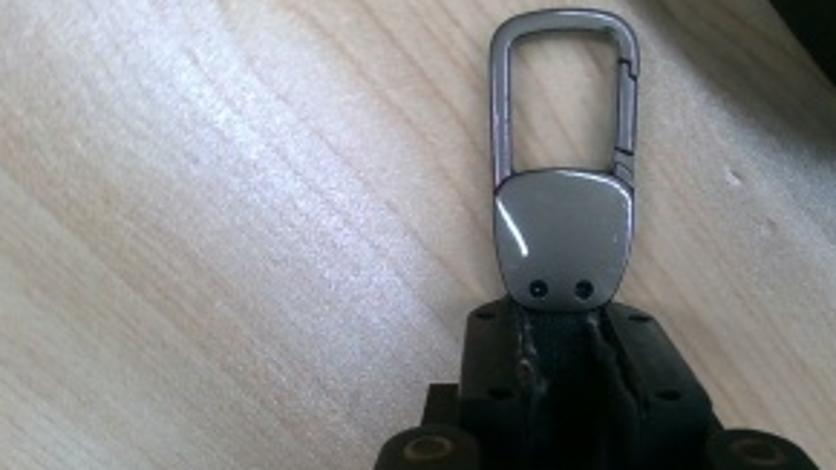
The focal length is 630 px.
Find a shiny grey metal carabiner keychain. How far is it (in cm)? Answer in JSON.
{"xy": [566, 209], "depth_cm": 7.9}
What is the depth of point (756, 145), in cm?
9.6
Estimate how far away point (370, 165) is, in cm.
9.8
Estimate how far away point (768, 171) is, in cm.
9.7
